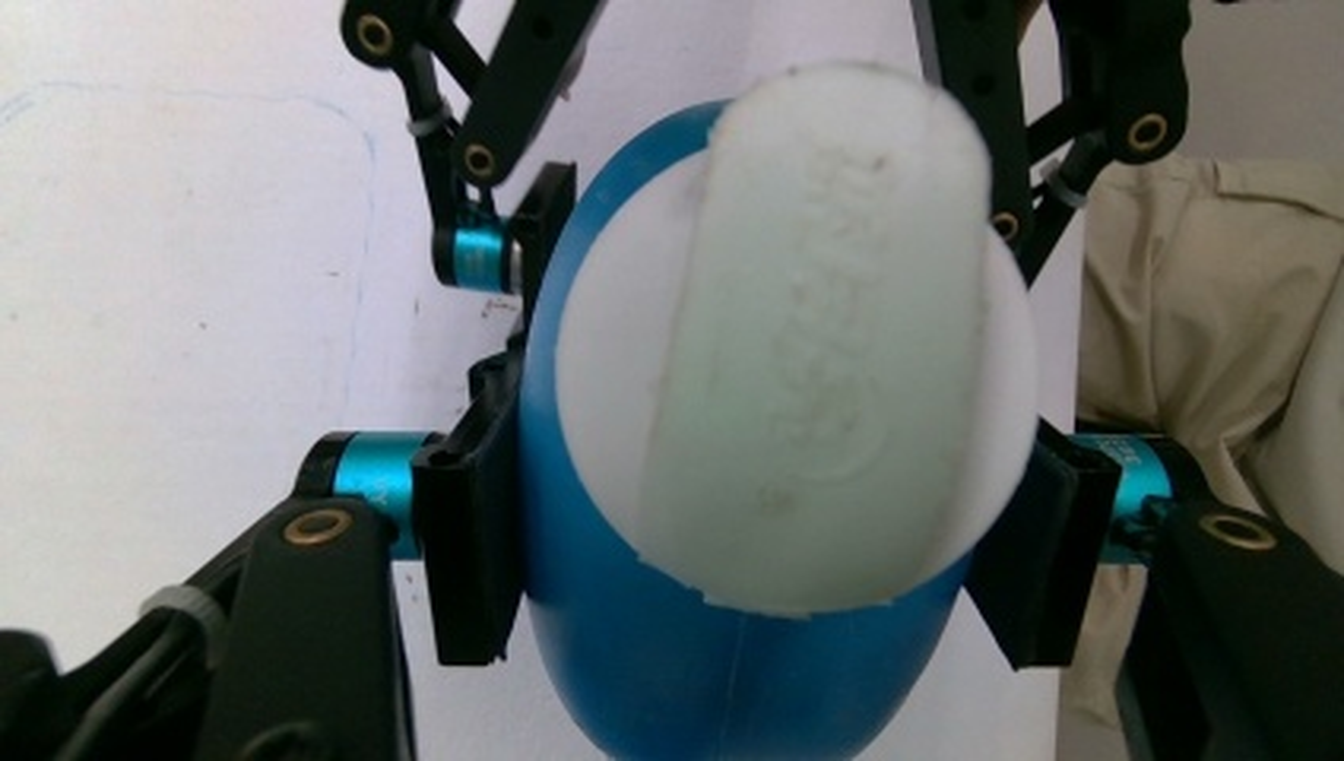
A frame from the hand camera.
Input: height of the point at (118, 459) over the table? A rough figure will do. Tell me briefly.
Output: Relative to the table, the height of the point at (118, 459) is 0 mm.
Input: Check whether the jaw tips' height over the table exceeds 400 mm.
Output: No.
